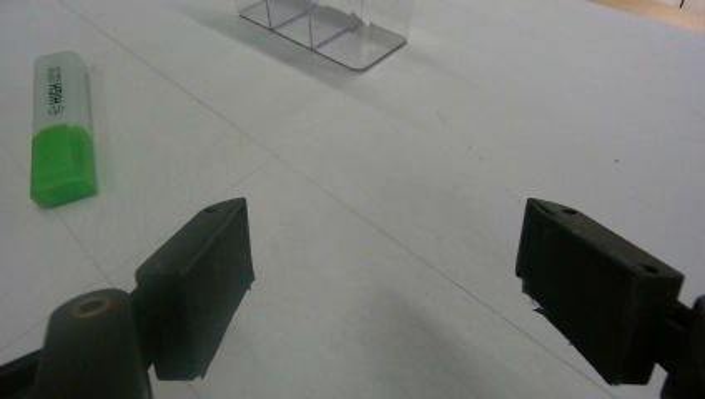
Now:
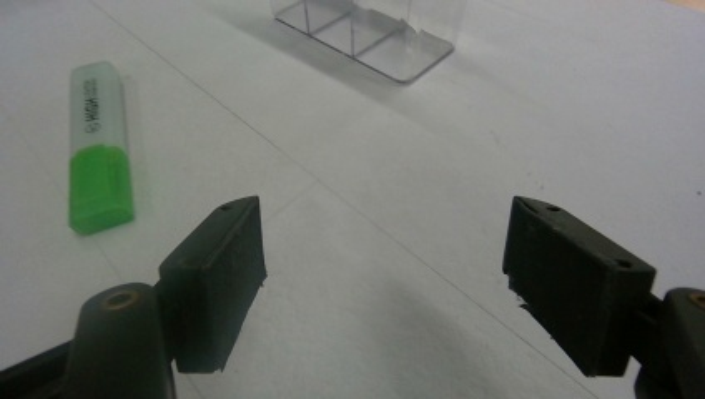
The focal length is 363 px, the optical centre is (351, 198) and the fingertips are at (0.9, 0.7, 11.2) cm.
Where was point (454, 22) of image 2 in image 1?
[406, 18]
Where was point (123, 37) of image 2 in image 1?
[90, 31]
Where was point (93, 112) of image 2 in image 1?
[57, 95]
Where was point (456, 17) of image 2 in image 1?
[407, 14]
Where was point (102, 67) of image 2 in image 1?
[67, 56]
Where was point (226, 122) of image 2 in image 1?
[190, 106]
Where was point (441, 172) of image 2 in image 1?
[391, 147]
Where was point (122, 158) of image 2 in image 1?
[85, 137]
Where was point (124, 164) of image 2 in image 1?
[87, 142]
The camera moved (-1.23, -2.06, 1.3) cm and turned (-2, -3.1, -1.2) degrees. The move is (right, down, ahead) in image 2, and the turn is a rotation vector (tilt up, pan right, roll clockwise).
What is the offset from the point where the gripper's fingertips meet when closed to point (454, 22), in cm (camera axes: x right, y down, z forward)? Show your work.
Match in image 1: (406, 18)
Lens distortion: small
With the camera's turn undone = (406, 18) rotated by (2, 3.1, 1.2) degrees = (431, 1)
Disparity in x = 431 - 454 = -23 px
Pixels from centre = 431 - 351 = 80 px
Depth = (focal length * move right - pixels from centre * move ahead) / disparity = (363 * (-1.23) - 80 * 1.3) / (-23) = (-446.49 - 104) / (-23) = -550.49 / (-23) = 23.9 cm
Right of the camera = (x - centre x) * depth / focal length = (454 - 351) * 23.9 / 363 = 6.8 cm
Down from the camera = (y - centre y) * depth / focal length = (22 - 198) * 23.9 / 363 = -11.6 cm
From the fingertips = (right, down, depth) - fingertips = (6.8, -11.6, 23.9) - (0.9, 0.7, 11.2) = (5.9, -12.3, 12.7) cm
Would the fingertips close on that exact spot? no
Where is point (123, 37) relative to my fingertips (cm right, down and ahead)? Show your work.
Match in image 1: (90, 31)
Lens distortion: small
With the camera's turn undone = (90, 31) rotated by (2, 3.1, 1.2) degrees = (118, 17)
Disparity in y = 17 - 37 = -20 px
Pixels from centre = 17 - 198 = -181 px
Depth = (focal length * move down - pixels from centre * move ahead) / disparity = (363 * (-2.06) - (-181) * 1.3) / (-20) = (-747.78 - (-235.3)) / (-20) = -512.48 / (-20) = 25.6 cm
Right of the camera ≈ -16.3 cm
Down from the camera ≈ -11.5 cm
From the fingertips = (right, down, depth) - fingertips = (-16.3, -11.5, 25.6) - (0.9, 0.7, 11.2) = (-17.2, -12.2, 14.4) cm
Would the fingertips close on that exact spot? no
